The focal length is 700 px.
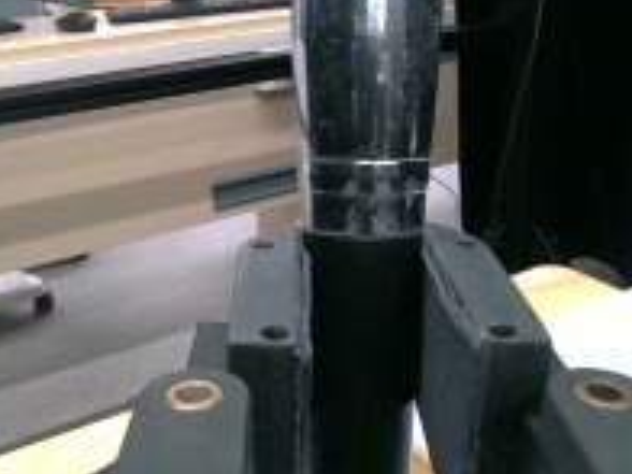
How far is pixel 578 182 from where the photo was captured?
1.499m

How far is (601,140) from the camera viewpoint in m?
1.437

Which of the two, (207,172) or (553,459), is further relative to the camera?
(207,172)

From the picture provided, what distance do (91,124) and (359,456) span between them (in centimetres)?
132.3

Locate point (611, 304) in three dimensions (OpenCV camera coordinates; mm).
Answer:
(216, 50, 521)

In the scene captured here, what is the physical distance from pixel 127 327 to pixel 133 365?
189 mm

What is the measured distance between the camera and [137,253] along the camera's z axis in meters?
2.201

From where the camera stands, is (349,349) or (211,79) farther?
(211,79)

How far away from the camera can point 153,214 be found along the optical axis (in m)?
1.466

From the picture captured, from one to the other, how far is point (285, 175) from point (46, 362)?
0.724 metres

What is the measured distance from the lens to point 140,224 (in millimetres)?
1462

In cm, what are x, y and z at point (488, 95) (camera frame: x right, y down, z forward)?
(33.8, -28.0, 139.6)

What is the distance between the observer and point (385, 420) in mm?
97

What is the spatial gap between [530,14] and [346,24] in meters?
1.310

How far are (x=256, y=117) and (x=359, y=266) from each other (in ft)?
4.648

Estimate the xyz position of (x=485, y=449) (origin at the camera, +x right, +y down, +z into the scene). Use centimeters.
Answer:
(1.9, 2.3, 7.7)

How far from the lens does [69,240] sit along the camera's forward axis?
4.592ft

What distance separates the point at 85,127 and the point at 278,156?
1.397 ft

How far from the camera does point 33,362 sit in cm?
164.3

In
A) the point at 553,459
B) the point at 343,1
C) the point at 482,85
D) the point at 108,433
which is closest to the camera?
the point at 553,459

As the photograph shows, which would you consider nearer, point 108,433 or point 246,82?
point 108,433

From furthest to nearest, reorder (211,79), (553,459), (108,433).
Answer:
(211,79), (108,433), (553,459)

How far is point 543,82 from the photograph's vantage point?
4.410 feet
